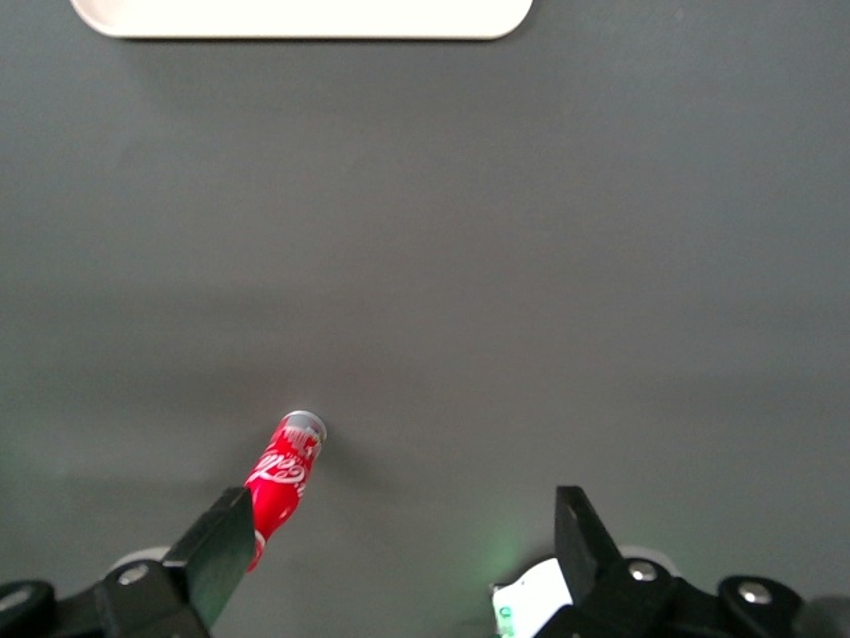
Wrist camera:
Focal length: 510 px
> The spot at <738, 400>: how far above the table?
Its height is 0.0cm.
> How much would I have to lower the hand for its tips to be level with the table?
The tips are 36.0cm up.
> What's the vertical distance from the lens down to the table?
The camera is at 48.6cm.
